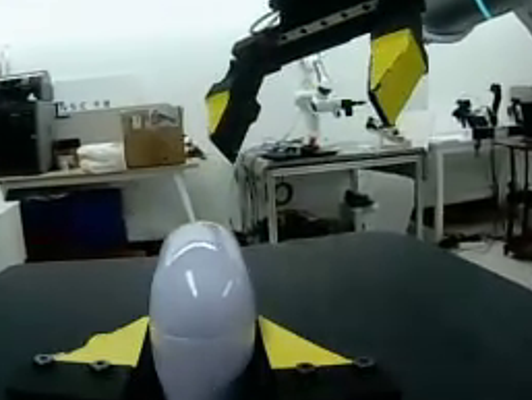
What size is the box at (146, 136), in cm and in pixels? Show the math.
True span ≈ 34.6 cm
Opposite edges: (124, 138), (183, 133)
Span in pixels = sqrt((183 - 124)^2 + (138 - 133)^2) = 59 px
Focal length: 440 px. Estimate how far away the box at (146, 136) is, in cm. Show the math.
Distance from the camera = focal length * true span / span in pixels = 440 * 34.6 / 59 = 258.0 cm
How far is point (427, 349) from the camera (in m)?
0.328
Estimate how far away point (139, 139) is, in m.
2.486
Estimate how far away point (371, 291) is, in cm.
47.8
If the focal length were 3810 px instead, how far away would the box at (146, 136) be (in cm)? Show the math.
Distance from the camera = focal length * true span / span in pixels = 3810 * 34.6 / 59 = 2234.3 cm
